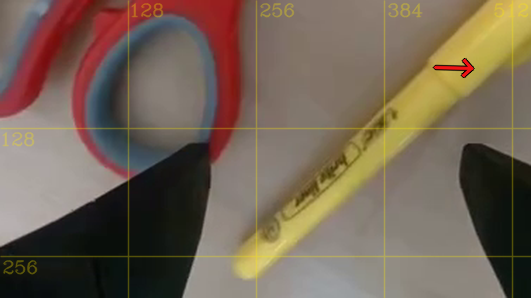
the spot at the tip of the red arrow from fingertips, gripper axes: Right 0.025 meters, then up 0.027 meters, then back 0.010 meters
